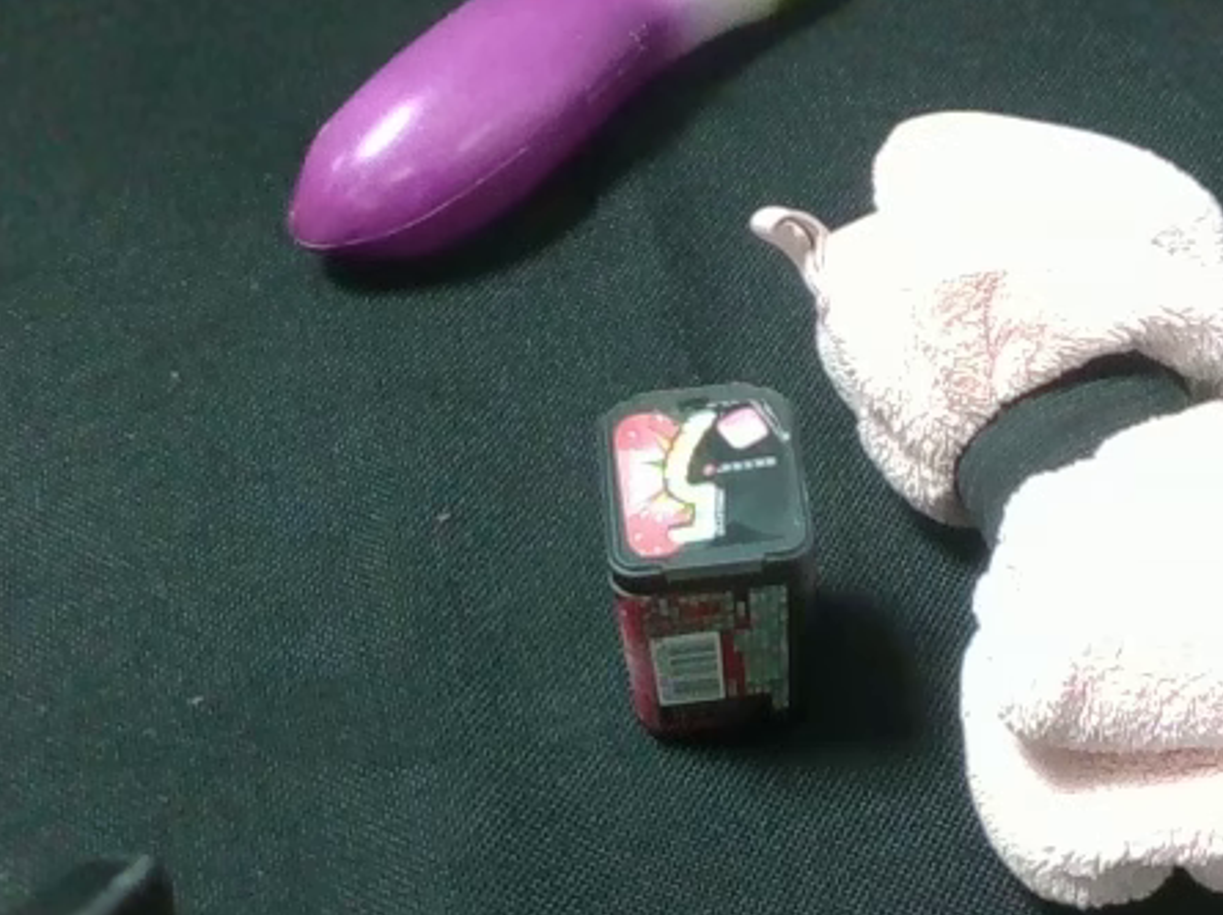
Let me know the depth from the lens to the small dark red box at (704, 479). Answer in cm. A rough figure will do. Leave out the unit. 34
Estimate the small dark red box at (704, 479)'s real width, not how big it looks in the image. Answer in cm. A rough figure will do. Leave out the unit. 4
